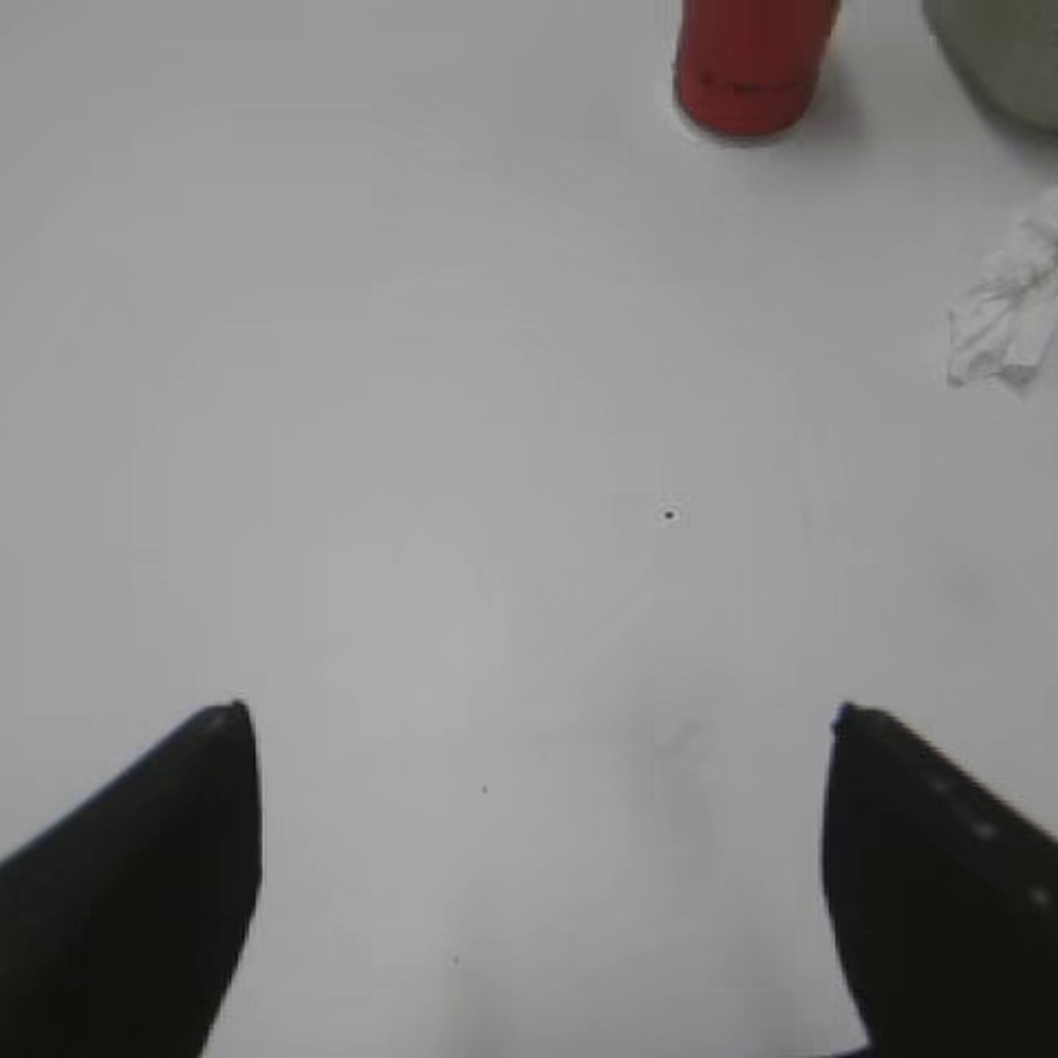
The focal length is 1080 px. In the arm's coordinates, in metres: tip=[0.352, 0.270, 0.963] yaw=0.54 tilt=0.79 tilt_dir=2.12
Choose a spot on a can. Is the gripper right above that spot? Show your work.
Can: at (754, 62)
Where the gripper would land: (529, 902)
Error right in the picture ≈ 0.083 m
Error up in the picture ≈ 0.288 m
Picture right, in the arm's axes = (cos(yaw), sin(yaw)) = (cos(0.54), sin(0.54)) = (0.858, 0.514)
Picture up, in the arm's axes = (-sin(yaw), cos(yaw)) = (-0.514, 0.858)
Move = error right × picture right + error up × picture up = 0.083 × (0.858, 0.514) + 0.288 × (-0.514, 0.858) = (-0.077, 0.290) m
New position = tip + move = (0.352, 0.270) + (-0.077, 0.290) = (0.275, 0.560) m
Distance to move = √((-0.077)² + 0.290²) = 0.300 m
Lined up (within 0.02 m)? 0.300 ≥ 0.02, so no
